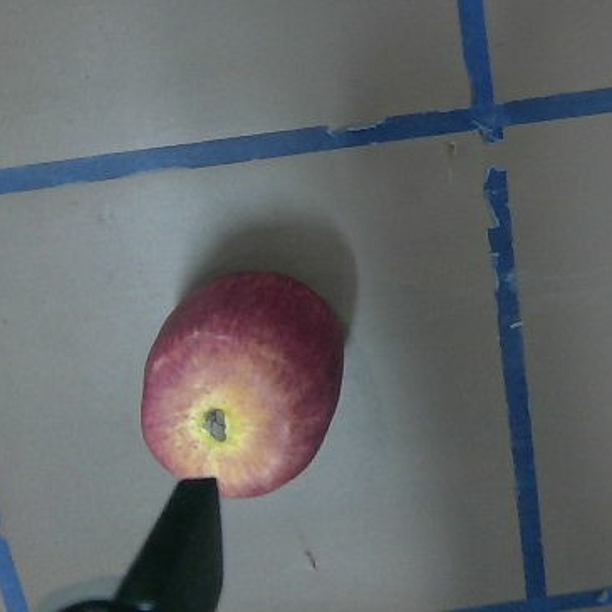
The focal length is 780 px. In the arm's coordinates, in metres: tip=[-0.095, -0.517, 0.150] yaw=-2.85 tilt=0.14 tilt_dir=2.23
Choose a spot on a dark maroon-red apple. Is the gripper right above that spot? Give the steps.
Dark maroon-red apple: pixel (243, 369)
Going straight down, the gripper lands at: (404, 255)
Gap right in the image ≈ -0.058 m
Gap up in the image ≈ -0.020 m
Image right, in the arm's axes = (cos(yaw), sin(yaw)) = (cos(-2.85), sin(-2.85)) = (-0.958, -0.287)
Image up, in the arm's axes = (-sin(yaw), cos(yaw)) = (0.287, -0.958)
Move = gap right × image right + gap up × image up = -0.058 × (-0.958, -0.287) + (-0.020) × (0.287, -0.958) = (0.050, 0.036) m
Target = tip + move = (-0.095, -0.517) + (0.050, 0.036) = (-0.045, -0.481) m
Distance to move = √(0.050² + 0.036²) = 0.062 m
Lined up (within 0.02 m)? 0.062 ≥ 0.02, so no
